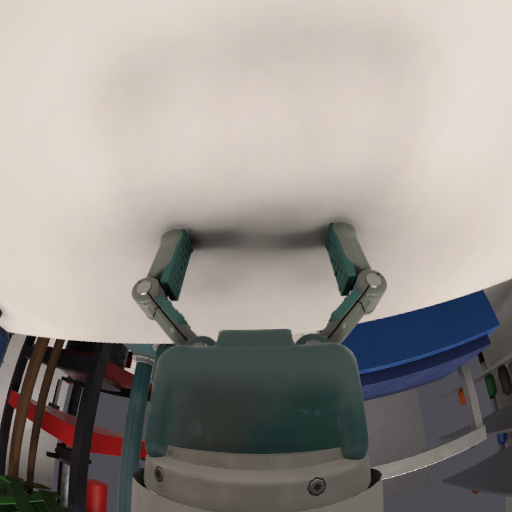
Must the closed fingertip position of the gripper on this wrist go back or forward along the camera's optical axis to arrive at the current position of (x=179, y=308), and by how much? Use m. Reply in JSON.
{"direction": "forward", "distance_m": 0.054}

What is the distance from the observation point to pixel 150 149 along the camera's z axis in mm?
85

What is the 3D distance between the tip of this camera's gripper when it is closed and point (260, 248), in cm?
1.0

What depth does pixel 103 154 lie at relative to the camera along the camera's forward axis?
8.4 centimetres

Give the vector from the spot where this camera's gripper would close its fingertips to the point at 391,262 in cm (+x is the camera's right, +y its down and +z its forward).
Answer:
(8.5, 1.5, 1.5)

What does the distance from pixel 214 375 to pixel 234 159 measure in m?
0.078

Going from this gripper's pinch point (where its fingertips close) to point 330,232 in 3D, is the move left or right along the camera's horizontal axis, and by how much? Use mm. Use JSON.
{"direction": "right", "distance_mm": 35}

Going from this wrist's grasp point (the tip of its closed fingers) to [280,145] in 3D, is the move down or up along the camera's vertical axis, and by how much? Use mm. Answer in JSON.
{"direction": "up", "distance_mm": 32}

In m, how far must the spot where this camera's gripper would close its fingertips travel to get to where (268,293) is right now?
0.052

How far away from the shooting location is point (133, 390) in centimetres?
53.3

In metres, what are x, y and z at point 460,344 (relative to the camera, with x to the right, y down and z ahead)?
(0.652, 0.282, 0.527)

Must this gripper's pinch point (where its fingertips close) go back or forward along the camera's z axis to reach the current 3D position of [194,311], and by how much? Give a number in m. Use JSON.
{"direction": "forward", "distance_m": 0.057}

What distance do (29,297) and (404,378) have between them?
88.2 centimetres

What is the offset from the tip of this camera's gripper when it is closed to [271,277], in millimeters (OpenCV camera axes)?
(9, 24, 25)

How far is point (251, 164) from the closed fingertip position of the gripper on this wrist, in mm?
39

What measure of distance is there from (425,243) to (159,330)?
22.7cm

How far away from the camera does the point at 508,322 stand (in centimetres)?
208.7

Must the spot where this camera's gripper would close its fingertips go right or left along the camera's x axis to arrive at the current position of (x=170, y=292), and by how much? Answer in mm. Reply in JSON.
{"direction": "left", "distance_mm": 38}

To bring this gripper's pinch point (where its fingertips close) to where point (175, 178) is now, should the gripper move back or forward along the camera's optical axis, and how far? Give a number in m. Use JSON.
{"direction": "back", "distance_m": 0.024}

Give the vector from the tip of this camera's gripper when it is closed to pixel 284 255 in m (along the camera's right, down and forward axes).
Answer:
(0.015, 0.010, 0.011)
